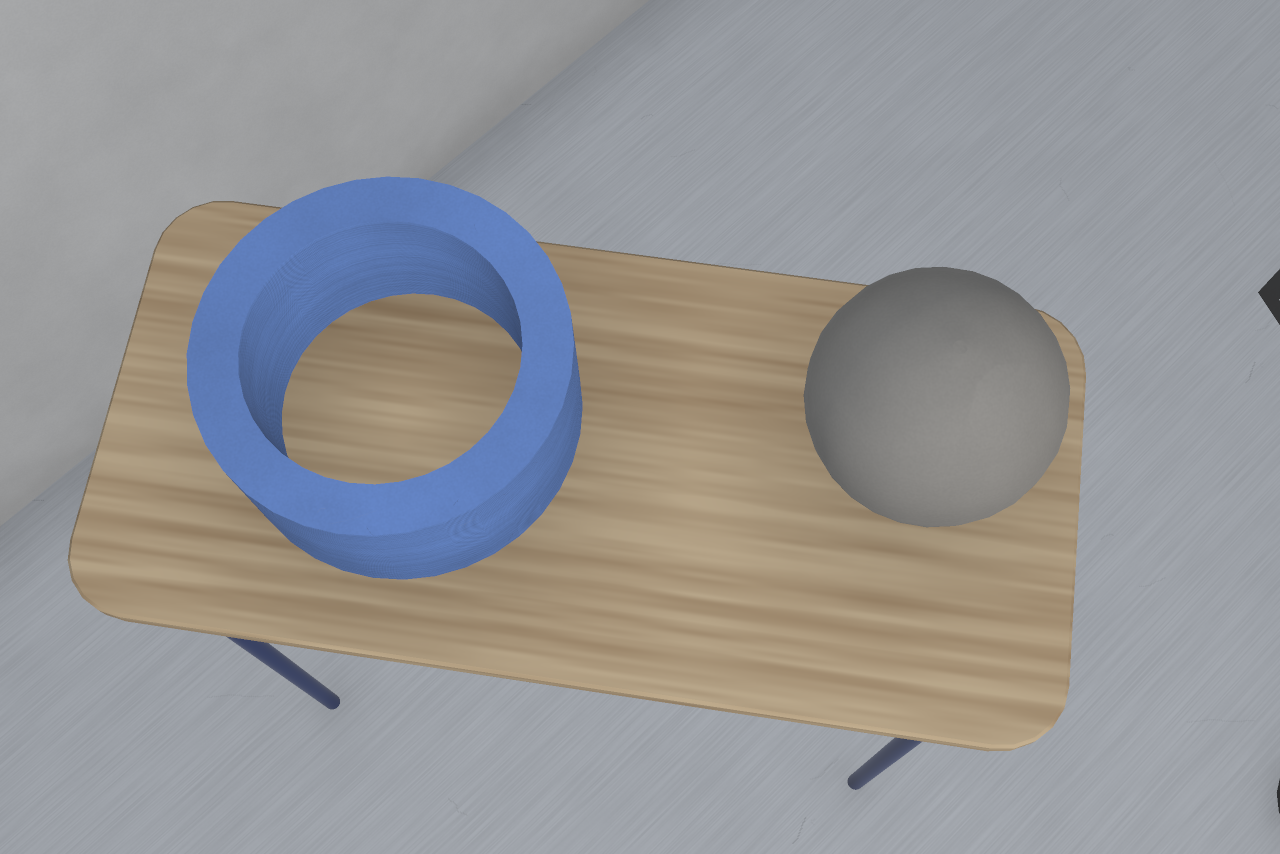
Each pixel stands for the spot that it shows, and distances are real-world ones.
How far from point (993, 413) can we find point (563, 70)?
1.456 ft

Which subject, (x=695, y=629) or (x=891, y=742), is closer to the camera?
(x=695, y=629)

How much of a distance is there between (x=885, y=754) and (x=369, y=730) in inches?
9.28

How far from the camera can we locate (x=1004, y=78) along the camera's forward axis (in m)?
0.743

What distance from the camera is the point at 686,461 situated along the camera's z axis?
0.428 m

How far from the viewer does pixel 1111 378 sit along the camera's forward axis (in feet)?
2.257

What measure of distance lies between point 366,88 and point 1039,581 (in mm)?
369

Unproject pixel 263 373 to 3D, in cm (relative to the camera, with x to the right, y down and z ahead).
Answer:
(-10.7, -1.5, 41.4)

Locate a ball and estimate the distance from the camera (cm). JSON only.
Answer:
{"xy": [937, 397], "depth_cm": 36.2}

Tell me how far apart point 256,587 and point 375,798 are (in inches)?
9.43

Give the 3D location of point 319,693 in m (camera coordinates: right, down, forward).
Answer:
(-0.133, 0.111, 0.606)

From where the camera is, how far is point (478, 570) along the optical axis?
0.418 m

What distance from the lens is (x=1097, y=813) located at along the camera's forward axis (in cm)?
62.2

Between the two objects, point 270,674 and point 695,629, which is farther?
point 270,674

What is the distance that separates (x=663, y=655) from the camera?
16.11 inches

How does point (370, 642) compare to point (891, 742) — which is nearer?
point (370, 642)

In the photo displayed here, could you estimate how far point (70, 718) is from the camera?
0.641 meters

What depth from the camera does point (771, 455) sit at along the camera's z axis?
0.428 m
